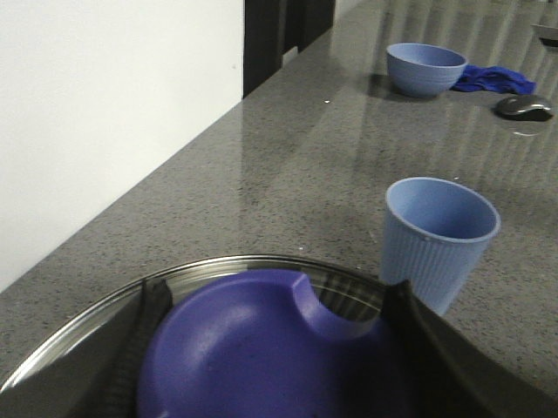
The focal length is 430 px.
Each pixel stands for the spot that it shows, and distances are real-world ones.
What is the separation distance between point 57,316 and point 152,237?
110 millimetres

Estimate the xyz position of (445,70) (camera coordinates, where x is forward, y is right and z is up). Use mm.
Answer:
(744, 285, 207)

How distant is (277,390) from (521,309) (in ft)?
1.194

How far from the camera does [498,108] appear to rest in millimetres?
768

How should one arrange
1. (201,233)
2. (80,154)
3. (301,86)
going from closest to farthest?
(80,154), (201,233), (301,86)

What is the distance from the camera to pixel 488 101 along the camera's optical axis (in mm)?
820

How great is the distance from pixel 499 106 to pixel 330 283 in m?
0.699

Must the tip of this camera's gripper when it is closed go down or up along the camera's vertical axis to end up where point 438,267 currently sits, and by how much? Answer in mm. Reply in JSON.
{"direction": "down", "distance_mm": 26}

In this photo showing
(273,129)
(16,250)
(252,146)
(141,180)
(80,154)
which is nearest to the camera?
(16,250)

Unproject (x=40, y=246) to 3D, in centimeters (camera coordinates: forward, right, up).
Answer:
(37.5, -20.7, -4.8)

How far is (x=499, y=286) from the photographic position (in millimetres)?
409

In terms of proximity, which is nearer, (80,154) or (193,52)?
(80,154)

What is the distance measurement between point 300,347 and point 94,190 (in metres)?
0.368

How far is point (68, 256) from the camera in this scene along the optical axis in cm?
38.2

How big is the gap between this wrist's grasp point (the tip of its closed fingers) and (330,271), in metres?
0.097

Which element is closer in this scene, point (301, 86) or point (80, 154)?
point (80, 154)

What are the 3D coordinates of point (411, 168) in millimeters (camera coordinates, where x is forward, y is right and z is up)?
(582, 178, 31)

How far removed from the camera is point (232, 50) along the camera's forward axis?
651 millimetres

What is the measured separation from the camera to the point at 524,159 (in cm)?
63.1

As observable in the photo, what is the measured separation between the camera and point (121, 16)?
1.310 ft

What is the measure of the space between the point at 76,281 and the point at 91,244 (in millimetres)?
46

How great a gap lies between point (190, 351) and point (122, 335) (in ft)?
0.079

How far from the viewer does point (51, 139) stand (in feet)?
1.166

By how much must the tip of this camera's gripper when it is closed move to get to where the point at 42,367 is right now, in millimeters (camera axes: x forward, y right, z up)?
(25, -77, -24)

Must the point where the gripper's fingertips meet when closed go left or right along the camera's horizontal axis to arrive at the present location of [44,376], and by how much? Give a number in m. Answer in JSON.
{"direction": "left", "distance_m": 0.037}

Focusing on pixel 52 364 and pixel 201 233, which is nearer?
pixel 52 364

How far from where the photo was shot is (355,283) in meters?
0.201
